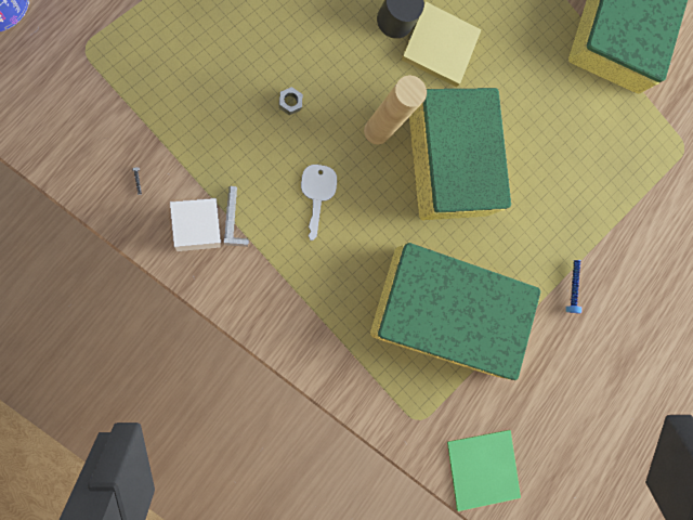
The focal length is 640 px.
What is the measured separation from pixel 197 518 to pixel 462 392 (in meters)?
0.838

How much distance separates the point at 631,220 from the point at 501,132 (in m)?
0.146

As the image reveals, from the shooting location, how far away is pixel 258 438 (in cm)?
117.4

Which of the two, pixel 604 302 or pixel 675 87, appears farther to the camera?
pixel 675 87

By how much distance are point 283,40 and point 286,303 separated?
0.636ft

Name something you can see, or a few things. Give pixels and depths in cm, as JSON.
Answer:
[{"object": "bolt", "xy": [138, 180], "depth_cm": 43.7}, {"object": "cylinder", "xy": [395, 109], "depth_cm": 40.5}, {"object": "block", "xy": [195, 224], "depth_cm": 41.6}, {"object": "sponge", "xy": [456, 311], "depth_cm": 44.6}, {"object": "tile", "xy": [483, 470], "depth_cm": 46.8}, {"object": "hex key", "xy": [231, 220], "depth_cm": 44.5}]

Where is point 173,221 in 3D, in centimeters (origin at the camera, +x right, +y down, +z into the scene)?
(-11.2, -2.5, 41.4)

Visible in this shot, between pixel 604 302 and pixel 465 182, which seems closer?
pixel 465 182

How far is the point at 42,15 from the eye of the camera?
0.438 meters

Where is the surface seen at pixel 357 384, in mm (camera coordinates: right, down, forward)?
(8, 89, 458)

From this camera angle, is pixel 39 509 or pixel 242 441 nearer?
pixel 39 509

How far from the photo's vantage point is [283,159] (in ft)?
1.514

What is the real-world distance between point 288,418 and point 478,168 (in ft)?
2.779

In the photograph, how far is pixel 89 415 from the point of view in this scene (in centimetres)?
112.0

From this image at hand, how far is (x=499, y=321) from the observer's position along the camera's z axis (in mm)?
452

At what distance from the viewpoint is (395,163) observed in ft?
1.570

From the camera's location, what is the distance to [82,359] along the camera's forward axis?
1127 mm

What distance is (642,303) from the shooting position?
510mm
